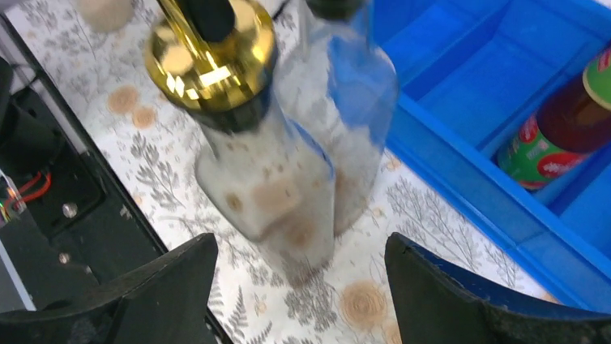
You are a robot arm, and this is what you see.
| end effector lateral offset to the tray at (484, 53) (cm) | right by 20.7 |
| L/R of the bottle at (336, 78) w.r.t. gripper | right |
